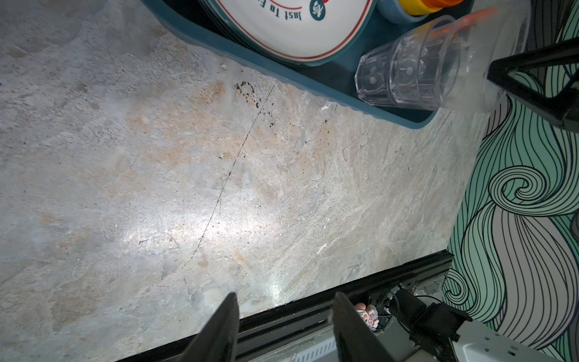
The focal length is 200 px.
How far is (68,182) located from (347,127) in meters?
0.310

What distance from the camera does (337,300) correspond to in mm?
89

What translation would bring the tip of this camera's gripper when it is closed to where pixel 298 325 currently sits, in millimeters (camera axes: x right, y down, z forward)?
(23, 174, 257)

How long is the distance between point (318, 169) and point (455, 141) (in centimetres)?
39.1

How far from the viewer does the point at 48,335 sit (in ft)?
0.610

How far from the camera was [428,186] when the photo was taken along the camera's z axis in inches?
17.93

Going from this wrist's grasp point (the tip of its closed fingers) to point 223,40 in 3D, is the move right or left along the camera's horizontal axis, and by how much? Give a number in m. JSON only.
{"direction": "left", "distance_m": 0.039}

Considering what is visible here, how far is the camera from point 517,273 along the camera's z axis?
52.6 centimetres

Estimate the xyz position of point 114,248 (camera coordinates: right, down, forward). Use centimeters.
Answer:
(-16.4, 5.5, 19.4)

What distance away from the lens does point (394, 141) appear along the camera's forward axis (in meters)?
0.357

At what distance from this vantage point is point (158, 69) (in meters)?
0.176

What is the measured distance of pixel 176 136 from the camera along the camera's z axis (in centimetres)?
19.6

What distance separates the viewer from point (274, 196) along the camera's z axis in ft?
0.873

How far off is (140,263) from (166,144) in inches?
4.63

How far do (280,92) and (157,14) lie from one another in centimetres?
13.9

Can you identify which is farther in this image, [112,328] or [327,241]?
[327,241]

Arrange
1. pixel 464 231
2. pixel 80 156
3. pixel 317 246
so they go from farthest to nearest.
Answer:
pixel 464 231, pixel 317 246, pixel 80 156

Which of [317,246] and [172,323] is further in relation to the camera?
[317,246]

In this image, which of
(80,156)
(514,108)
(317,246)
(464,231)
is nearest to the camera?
(80,156)

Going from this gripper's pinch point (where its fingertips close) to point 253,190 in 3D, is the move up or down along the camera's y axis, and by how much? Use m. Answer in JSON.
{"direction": "up", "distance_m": 0.046}

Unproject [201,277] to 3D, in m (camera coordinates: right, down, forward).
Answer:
(-0.101, 0.103, 0.246)

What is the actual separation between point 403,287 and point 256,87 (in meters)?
0.518

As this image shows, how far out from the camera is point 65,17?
0.144 metres

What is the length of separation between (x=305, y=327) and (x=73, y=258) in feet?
1.118

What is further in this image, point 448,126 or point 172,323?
point 448,126

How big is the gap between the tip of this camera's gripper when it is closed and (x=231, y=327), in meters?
0.025

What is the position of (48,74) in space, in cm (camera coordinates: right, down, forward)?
(-17.2, -7.6, 14.7)
